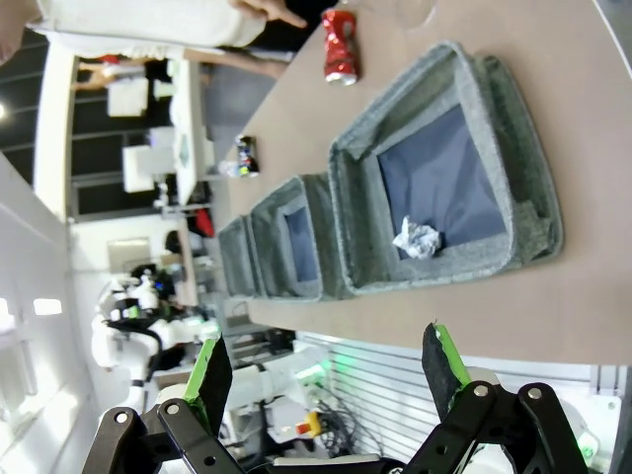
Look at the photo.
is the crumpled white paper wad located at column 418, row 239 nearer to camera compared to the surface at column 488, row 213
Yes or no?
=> No
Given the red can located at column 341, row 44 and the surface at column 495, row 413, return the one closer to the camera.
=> The surface at column 495, row 413
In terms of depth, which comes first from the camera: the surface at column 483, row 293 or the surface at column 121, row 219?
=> The surface at column 483, row 293
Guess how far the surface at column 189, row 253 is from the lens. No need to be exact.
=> 2.36 metres
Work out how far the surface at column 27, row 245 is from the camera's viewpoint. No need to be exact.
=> 3.10 metres
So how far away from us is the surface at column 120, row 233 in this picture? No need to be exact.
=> 5.62 metres
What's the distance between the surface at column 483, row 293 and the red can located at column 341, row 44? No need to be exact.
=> 0.42 metres
